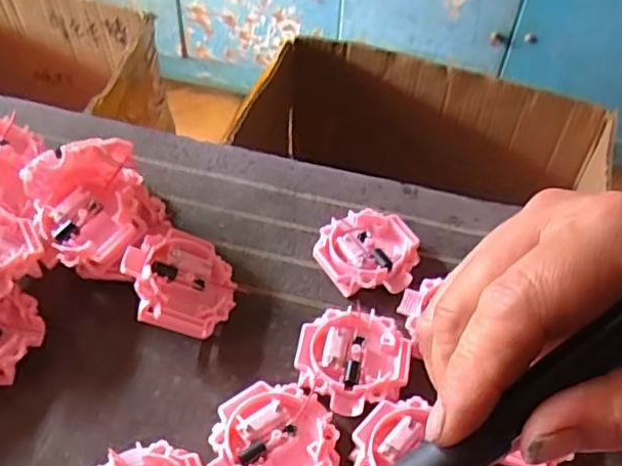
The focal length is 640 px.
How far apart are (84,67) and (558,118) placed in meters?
0.613

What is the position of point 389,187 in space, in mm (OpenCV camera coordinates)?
(48, -26, 390)

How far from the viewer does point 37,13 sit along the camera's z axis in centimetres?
86.6

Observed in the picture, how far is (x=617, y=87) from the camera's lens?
1323mm

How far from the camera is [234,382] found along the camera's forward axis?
0.299m

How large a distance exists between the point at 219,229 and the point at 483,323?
0.221 m

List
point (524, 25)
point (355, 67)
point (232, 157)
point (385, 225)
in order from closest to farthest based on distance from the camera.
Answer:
point (385, 225), point (232, 157), point (355, 67), point (524, 25)

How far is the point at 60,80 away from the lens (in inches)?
36.70

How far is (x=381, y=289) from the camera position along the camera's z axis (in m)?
0.330

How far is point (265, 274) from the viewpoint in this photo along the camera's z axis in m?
0.345

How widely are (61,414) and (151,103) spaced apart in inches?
23.75

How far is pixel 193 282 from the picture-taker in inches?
12.44

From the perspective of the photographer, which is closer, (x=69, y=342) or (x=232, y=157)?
(x=69, y=342)

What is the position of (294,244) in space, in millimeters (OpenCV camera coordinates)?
(-8, 7, 359)

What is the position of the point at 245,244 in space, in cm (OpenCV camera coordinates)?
(-3.5, 0.7, 35.9)

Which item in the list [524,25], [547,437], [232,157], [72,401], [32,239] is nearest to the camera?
[547,437]

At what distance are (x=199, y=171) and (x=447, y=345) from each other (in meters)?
0.245

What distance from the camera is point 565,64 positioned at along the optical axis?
1.328m

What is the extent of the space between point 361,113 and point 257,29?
2.020 ft

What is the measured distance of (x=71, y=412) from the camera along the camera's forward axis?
0.286 metres

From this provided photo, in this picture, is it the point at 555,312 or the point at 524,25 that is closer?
the point at 555,312

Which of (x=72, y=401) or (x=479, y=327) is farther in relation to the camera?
(x=72, y=401)

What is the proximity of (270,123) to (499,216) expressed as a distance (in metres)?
0.570
